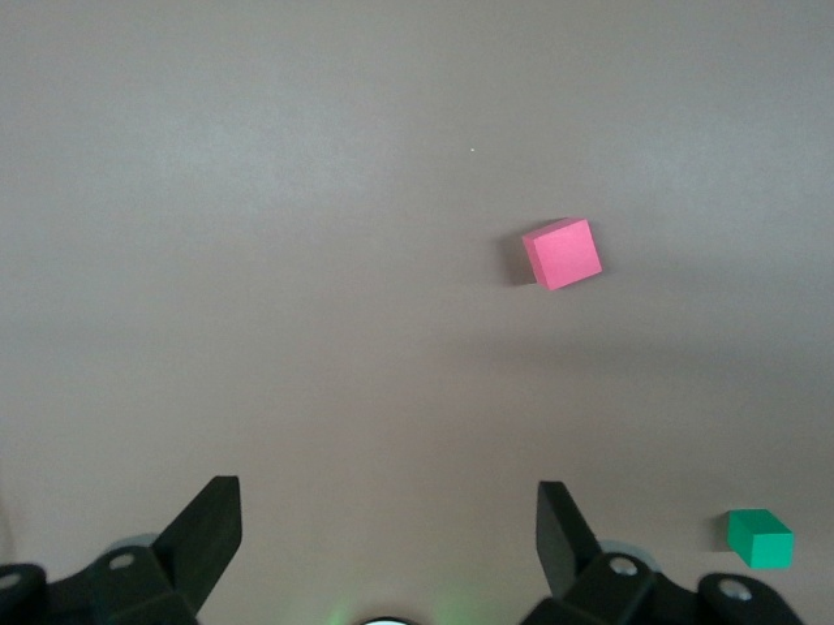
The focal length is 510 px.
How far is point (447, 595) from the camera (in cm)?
69.5
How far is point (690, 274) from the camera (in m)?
0.595
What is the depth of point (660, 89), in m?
0.550
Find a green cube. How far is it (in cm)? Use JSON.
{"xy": [760, 537], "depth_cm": 61.5}
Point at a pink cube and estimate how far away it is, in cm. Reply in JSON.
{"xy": [563, 254], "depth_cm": 53.2}
